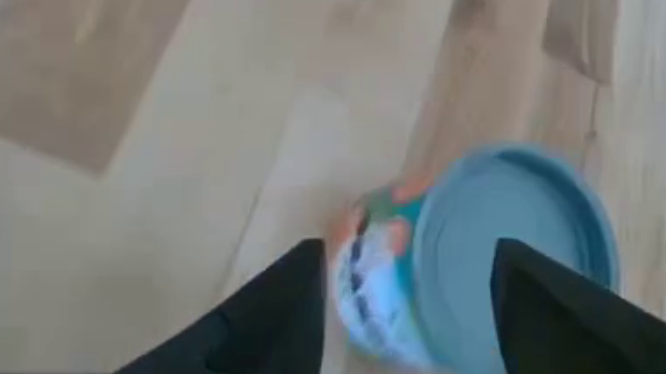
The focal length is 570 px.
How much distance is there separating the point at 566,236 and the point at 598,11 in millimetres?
145

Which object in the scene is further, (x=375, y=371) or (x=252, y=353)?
(x=375, y=371)

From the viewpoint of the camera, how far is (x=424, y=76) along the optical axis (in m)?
0.206

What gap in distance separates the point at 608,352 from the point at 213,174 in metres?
0.129

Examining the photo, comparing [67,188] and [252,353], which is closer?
[252,353]

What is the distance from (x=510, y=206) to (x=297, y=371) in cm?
8.5

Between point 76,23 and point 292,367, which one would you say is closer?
point 292,367

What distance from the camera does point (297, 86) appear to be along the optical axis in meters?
0.187

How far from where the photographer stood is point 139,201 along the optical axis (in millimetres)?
164

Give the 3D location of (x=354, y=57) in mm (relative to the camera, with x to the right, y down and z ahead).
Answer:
(7, -45, 197)

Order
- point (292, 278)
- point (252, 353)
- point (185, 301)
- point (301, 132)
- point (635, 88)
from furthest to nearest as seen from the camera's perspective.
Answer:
1. point (635, 88)
2. point (301, 132)
3. point (185, 301)
4. point (292, 278)
5. point (252, 353)

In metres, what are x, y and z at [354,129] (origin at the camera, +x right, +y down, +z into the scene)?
(0.007, -0.020, 0.192)

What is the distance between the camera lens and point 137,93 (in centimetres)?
16.9

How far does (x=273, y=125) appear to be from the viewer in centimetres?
18.2

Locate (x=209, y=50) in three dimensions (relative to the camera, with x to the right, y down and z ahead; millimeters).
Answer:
(-39, -43, 180)

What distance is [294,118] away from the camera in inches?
7.27

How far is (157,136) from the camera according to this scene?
6.65 inches

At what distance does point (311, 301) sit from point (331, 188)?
10.5 cm

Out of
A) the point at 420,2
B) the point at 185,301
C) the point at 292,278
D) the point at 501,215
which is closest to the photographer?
the point at 292,278

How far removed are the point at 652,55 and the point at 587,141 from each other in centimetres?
6.4

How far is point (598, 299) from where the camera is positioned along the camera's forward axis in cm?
7.8

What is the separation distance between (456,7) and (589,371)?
6.91 inches

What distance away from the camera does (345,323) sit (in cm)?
17.1
